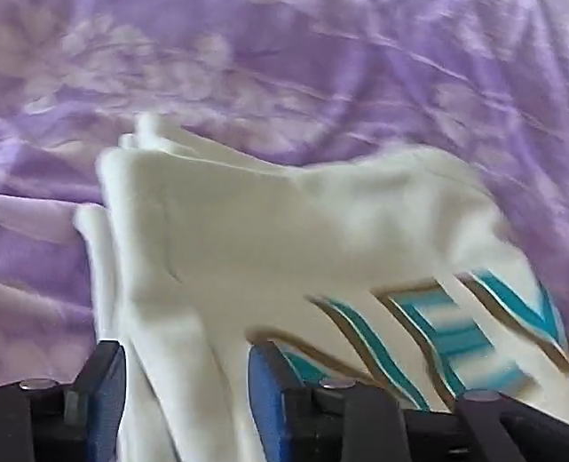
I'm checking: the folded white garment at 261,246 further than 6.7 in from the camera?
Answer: Yep
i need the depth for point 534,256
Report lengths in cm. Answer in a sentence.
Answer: Point 534,256 appears at a camera distance of 42.9 cm.
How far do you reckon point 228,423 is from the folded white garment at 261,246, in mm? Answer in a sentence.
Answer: The folded white garment at 261,246 lies at a distance from point 228,423 of about 96 mm.
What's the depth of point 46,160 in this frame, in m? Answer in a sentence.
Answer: Looking through the camera, point 46,160 is about 0.301 m away.
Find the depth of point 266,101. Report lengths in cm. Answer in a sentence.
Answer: The estimated depth of point 266,101 from the camera is 42.3 cm.
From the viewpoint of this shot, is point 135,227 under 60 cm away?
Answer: Yep
